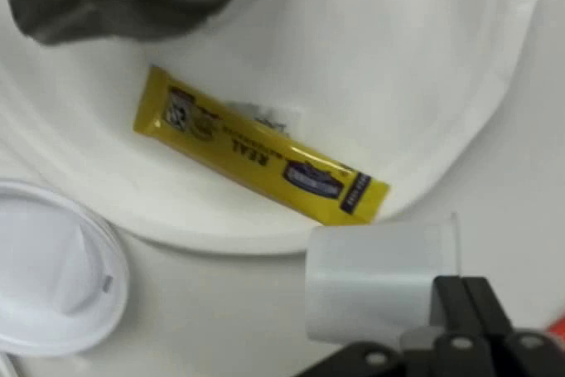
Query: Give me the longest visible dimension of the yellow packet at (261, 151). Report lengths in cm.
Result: 10.8 cm
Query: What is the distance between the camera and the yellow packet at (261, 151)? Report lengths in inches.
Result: 10.0 in
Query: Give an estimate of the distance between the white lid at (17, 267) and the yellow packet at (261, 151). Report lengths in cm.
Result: 13.1 cm
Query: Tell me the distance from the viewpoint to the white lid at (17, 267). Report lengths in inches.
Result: 11.1 in
